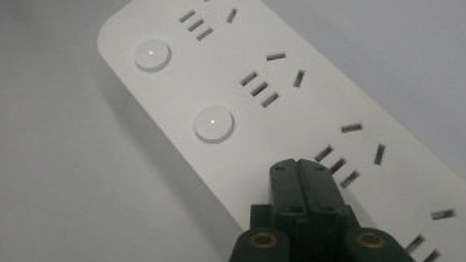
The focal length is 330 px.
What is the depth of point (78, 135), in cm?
16.2
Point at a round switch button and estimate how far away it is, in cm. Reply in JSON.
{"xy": [213, 120], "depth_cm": 12.2}
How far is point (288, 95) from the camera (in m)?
0.12
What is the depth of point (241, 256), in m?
0.07
